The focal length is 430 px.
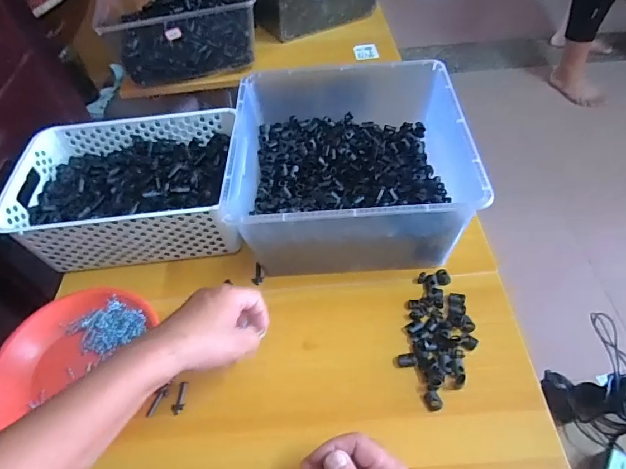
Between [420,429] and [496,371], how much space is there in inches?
4.20

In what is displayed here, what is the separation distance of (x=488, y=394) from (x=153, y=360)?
34.0cm

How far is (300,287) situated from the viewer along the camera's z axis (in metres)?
0.565

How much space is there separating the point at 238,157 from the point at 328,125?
209 millimetres

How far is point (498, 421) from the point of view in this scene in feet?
1.416

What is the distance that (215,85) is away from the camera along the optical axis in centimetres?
94.8

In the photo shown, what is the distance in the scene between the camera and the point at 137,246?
57.6cm

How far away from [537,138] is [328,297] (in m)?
1.950

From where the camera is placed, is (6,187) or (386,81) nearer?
(6,187)

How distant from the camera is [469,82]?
2.021 m

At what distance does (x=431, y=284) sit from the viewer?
1.798 feet

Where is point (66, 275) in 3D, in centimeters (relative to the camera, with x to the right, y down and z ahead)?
(-34.7, 5.8, 61.2)

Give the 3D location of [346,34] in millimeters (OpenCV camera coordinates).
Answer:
(80, -475, 1029)

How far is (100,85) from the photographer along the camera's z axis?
1.650 meters

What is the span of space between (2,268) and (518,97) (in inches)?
81.25

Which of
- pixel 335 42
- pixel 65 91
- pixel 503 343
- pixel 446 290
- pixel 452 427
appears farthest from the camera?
pixel 335 42

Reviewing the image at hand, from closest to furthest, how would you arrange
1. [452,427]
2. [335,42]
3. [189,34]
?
[452,427]
[189,34]
[335,42]

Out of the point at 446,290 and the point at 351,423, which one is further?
the point at 446,290

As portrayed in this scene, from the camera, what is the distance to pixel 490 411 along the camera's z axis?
17.28 inches

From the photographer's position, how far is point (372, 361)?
49.4 centimetres

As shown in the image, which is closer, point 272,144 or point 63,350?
point 63,350

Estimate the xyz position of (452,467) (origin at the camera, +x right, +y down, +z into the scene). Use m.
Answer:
(0.139, 0.232, 0.419)

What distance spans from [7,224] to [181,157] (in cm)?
23.7
